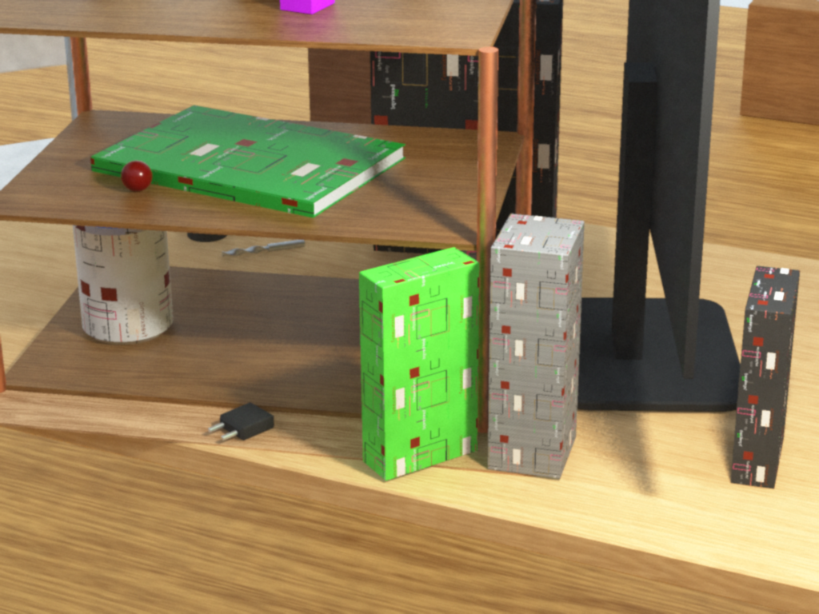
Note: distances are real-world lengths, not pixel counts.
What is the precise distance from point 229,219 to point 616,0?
15.639ft

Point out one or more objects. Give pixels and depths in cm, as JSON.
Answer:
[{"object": "box", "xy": [534, 344], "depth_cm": 141.9}]

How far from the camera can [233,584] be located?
2.932 metres

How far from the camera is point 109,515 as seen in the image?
3.127 metres

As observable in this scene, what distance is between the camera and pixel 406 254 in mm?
1891

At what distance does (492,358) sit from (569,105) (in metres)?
3.744

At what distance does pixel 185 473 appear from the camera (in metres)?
3.254

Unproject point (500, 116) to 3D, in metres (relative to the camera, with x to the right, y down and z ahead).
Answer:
(0.093, -0.196, 1.811)

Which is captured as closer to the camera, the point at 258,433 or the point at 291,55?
the point at 258,433

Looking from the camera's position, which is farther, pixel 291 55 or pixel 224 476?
pixel 291 55

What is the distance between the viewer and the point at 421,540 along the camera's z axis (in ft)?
9.999

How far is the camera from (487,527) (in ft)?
4.687

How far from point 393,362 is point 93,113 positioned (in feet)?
1.721

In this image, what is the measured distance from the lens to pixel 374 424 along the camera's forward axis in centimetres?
145.8

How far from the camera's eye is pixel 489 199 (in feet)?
4.733

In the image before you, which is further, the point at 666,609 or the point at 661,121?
the point at 666,609

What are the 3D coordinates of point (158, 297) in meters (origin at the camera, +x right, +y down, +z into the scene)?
(-0.239, -0.010, 1.677)

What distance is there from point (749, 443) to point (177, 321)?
0.590 metres
